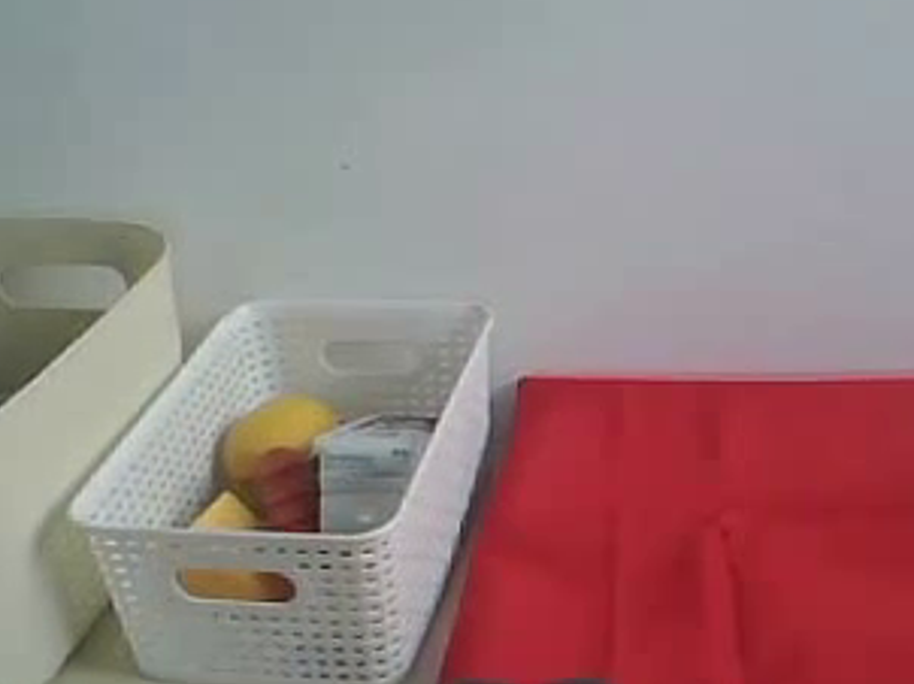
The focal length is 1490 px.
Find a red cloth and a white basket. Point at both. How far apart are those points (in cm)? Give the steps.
Red cloth: pixel (900, 624), depth ≈ 63.7 cm
White basket: pixel (349, 631), depth ≈ 63.0 cm
Gap in the image plane ≈ 23.4 cm
Depth gap = 63.7 − 63.0 = 0.7 cm
Straight-line distance = √(gap in the image plane² + depth gap²) = √(23.4² + 0.7²) = 23.4 cm
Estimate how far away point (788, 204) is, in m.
0.733
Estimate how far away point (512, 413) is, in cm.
81.8
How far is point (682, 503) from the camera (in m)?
0.723
